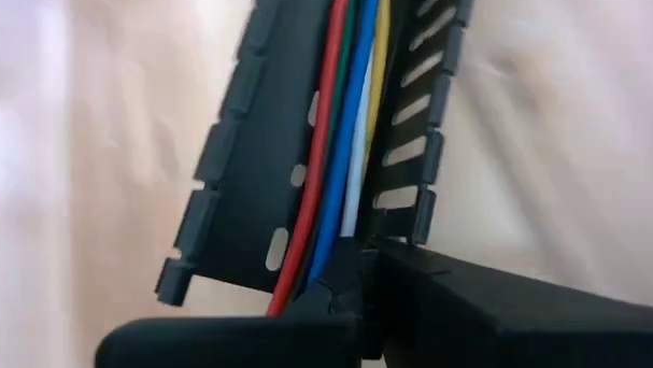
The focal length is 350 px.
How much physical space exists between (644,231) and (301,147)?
0.099 metres

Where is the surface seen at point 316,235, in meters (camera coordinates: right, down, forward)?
(-0.003, 0.015, 0.102)

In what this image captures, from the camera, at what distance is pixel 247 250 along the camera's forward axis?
0.327 ft

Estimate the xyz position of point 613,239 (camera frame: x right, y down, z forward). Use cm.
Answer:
(8.2, 1.6, 9.8)

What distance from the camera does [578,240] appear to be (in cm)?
10.1

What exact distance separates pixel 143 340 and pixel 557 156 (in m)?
0.117

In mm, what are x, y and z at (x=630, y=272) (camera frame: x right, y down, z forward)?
(84, 25, 95)

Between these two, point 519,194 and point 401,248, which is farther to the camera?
point 519,194

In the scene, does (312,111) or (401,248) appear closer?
(401,248)

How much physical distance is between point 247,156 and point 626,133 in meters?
0.111

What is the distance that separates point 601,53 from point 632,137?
0.028 m

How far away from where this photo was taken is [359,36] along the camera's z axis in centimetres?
10.2

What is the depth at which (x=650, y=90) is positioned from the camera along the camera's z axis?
101 millimetres

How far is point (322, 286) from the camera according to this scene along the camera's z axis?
0.206ft

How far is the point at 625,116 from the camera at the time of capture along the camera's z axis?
0.102 meters

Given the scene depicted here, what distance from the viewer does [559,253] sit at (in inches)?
3.98

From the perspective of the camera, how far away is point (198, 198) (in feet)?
0.306

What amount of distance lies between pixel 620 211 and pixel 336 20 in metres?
0.098

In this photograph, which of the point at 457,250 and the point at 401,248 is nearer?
the point at 401,248

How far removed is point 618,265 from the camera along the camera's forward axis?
3.80 inches

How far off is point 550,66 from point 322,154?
81mm
